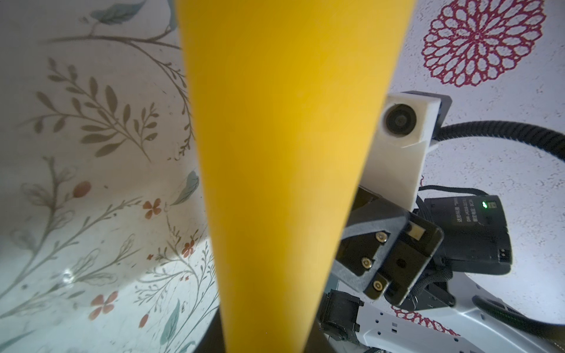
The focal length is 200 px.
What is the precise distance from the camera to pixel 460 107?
20.33 inches

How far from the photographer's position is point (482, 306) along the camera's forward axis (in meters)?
0.226

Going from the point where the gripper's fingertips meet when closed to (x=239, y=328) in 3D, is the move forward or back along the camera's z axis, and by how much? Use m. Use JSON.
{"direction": "back", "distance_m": 0.038}

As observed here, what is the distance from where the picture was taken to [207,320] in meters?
0.199

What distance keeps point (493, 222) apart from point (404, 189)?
0.081m

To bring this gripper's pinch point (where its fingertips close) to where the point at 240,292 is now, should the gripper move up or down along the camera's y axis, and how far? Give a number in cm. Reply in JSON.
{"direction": "up", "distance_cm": 2.1}

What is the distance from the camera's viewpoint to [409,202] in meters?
0.157

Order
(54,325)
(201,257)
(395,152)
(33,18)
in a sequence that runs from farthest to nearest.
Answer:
(201,257), (395,152), (54,325), (33,18)

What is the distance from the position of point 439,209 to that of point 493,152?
0.523m

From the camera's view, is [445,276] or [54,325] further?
[445,276]

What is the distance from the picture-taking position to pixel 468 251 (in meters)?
0.172

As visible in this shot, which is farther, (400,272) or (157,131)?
(400,272)

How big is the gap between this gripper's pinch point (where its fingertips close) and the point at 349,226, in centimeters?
6.3

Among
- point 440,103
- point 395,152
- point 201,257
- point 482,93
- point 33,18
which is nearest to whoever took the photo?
point 33,18

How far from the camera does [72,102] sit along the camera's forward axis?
8.6 centimetres

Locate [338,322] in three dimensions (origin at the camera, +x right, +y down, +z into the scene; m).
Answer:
(0.154, 0.294, 0.420)

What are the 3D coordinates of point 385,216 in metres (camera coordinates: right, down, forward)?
(0.080, 0.026, 0.131)

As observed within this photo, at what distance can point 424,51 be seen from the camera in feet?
1.747

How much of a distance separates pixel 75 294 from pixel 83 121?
0.081 m

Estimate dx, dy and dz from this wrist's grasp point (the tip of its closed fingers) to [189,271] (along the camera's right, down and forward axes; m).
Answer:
(-0.063, 0.024, 0.071)

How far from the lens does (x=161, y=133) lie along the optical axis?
0.406ft

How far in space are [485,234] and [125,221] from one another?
0.268 m

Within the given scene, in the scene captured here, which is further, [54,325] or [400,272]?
[400,272]

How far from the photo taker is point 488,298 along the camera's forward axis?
23.5cm

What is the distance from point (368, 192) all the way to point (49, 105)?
0.641 ft

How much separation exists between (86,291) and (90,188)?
0.052m

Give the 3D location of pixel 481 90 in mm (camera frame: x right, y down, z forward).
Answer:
(536, -196, 490)
